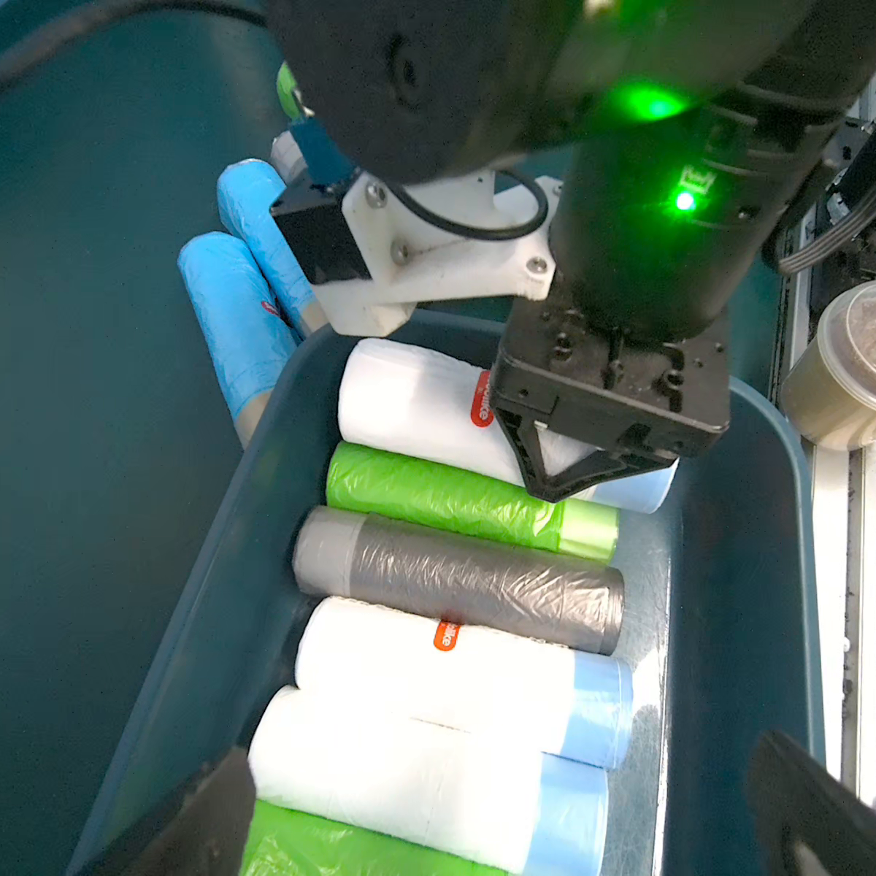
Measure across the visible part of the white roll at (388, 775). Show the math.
Real size ~ 14.5 cm
Endpoints: (253, 739), (604, 833)
Size in pixels = sqrt((604 - 253)**2 + (833 - 739)**2) = 363 px
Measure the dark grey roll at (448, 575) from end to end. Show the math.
Real size ~ 15.5 cm
Endpoints: (296, 544), (622, 612)
Size in pixels = sqrt((622 - 296)**2 + (612 - 544)**2) = 333 px
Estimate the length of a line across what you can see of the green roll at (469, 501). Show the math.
Real size ~ 14.7 cm
Endpoints: (329, 472), (617, 532)
Size in pixels = sqrt((617 - 329)**2 + (532 - 472)**2) = 294 px
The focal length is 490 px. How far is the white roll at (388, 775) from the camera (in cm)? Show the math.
Depth = focal length * real size / size in pixels = 490 * 14.5 / 363 = 19.6 cm
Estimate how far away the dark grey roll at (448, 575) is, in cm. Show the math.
Depth = focal length * real size / size in pixels = 490 * 15.5 / 333 = 22.8 cm
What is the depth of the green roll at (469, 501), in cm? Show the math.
Depth = focal length * real size / size in pixels = 490 * 14.7 / 294 = 24.5 cm
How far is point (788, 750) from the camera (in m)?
0.082
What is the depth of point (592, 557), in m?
0.242
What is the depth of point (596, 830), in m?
0.190
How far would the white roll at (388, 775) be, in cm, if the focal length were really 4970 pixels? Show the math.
Depth = focal length * real size / size in pixels = 4970 * 14.5 / 363 = 198.5 cm
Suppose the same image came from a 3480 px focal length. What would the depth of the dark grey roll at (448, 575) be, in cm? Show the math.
Depth = focal length * real size / size in pixels = 3480 * 15.5 / 333 = 162.0 cm
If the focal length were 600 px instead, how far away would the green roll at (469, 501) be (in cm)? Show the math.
Depth = focal length * real size / size in pixels = 600 * 14.7 / 294 = 30.0 cm
